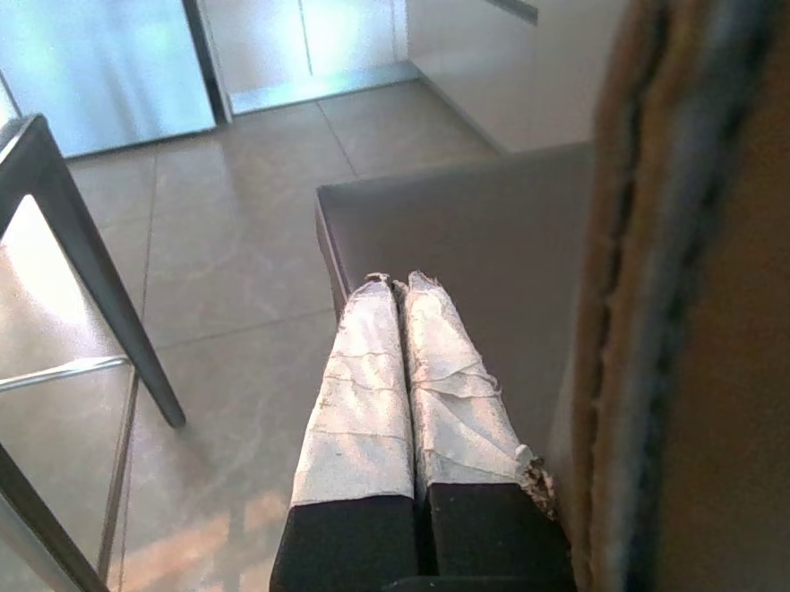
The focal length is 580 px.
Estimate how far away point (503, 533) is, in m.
0.075
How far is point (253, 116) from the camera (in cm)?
213.2
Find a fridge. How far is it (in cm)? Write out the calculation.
Location: (97, 56)
Edge pixels: (2, 78), (210, 78)
Span in the image = 210 - 2 = 208 px
Physical span ≈ 64.6 cm
Depth = focal length * physical span / span in the image = 580 * 64.6 / 208 = 180.1 cm
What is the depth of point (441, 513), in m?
0.078
